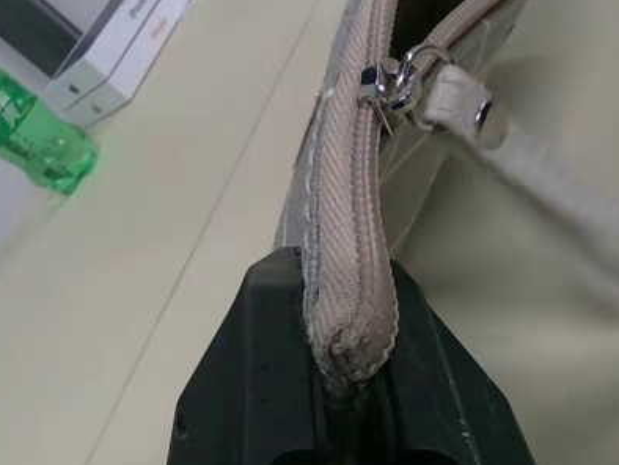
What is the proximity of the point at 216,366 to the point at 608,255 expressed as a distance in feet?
0.343

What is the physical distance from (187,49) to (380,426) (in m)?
0.488

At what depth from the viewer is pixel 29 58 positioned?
2.916ft

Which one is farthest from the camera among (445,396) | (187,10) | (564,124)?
(187,10)

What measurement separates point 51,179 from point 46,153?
2.3cm

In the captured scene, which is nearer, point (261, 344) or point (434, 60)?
point (261, 344)

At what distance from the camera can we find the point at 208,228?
29.8 centimetres

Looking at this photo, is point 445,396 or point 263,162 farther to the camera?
point 263,162

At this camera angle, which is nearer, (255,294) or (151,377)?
(255,294)

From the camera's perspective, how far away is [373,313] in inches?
2.60

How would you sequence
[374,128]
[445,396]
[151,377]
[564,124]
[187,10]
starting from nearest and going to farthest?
1. [445,396]
2. [374,128]
3. [564,124]
4. [151,377]
5. [187,10]

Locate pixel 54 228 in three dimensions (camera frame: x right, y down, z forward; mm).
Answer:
(-204, -3, 483)

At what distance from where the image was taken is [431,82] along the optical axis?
0.087 metres

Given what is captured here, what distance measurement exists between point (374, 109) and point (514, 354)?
79mm

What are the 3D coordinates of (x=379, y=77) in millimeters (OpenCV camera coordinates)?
(10, -22, 87)

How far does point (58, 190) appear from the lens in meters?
0.499

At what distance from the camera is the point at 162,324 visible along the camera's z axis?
0.897 ft

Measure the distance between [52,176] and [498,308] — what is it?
0.427 m

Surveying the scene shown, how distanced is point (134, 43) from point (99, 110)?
7.0cm

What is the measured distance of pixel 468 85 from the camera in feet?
0.292

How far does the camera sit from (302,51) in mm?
342

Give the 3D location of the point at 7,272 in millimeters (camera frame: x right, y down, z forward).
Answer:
(-254, 34, 504)

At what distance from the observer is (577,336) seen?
13.4 cm
